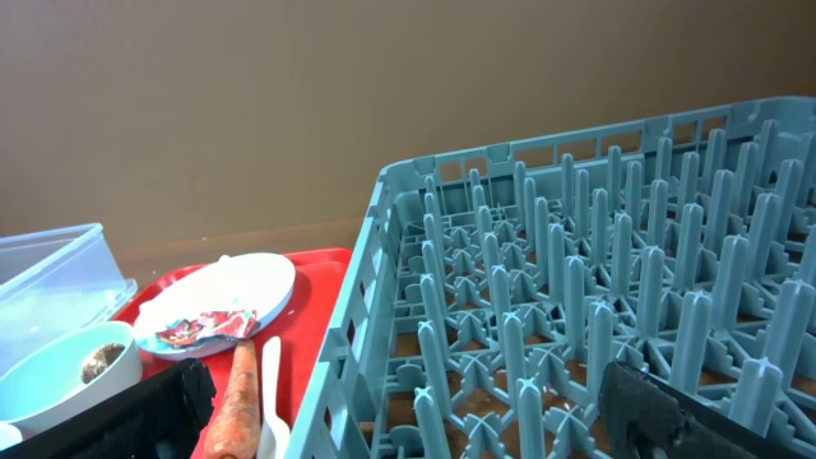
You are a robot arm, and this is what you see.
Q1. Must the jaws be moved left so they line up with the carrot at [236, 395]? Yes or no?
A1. yes

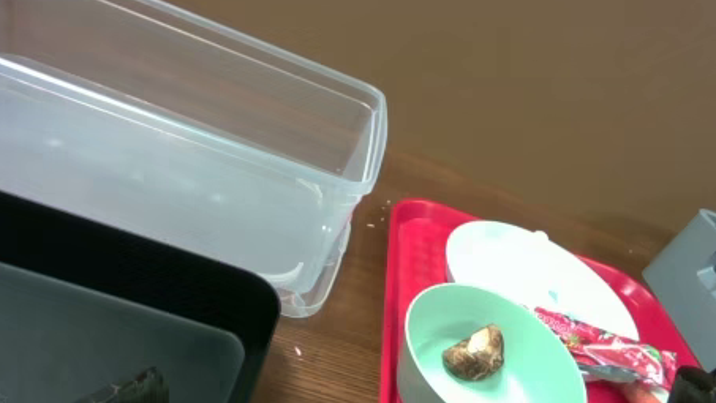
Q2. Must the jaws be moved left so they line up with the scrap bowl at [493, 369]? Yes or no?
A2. no

